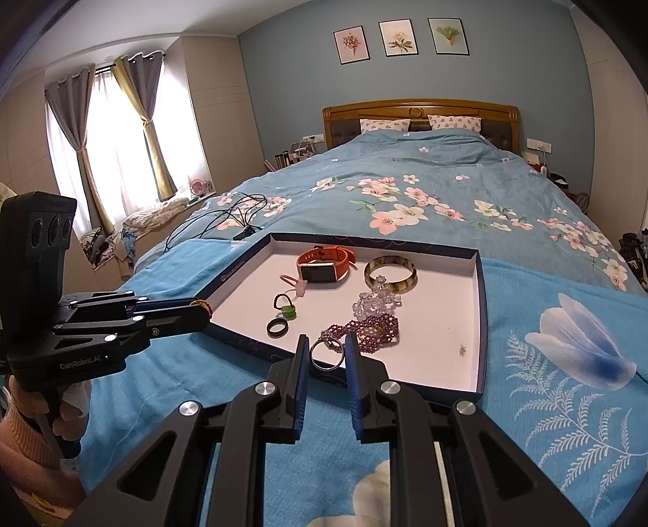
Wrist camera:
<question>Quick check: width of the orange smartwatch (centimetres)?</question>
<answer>6.1 cm</answer>
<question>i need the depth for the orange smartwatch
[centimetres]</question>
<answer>28.5 cm</answer>
